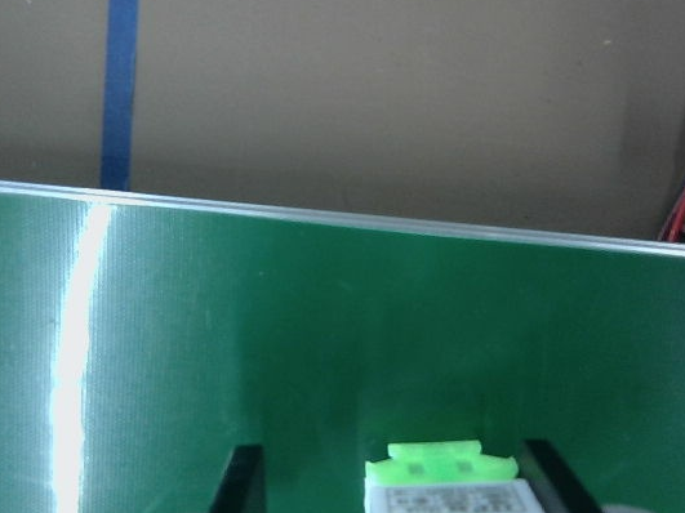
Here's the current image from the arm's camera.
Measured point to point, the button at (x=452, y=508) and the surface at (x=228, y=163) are 0.138 meters apart.
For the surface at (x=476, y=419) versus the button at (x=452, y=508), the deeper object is the surface at (x=476, y=419).
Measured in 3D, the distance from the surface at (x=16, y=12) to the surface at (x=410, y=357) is 0.177 meters.
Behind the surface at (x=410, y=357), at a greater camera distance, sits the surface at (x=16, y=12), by 0.049 meters.
